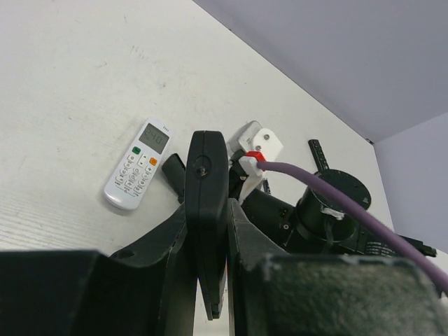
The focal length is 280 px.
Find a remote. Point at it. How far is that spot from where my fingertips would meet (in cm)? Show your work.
Where the fingertips would meet: pixel (213, 202), depth ≈ 14.9 cm
Remote: pixel (127, 185), depth ≈ 33.4 cm
Ahead = object depth − fingertip depth = 33.4 − 14.9 = 18.5 cm
Right of the fingertips ≈ -11.1 cm
Down from the fingertips ≈ 0.1 cm
Straight-line distance = √(ahead² + right² + down²) = √(18.5² + (-11.1)² + 0.1²) = 21.6 cm
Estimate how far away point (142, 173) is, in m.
0.355
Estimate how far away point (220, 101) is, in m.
0.544
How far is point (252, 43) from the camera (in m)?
0.731
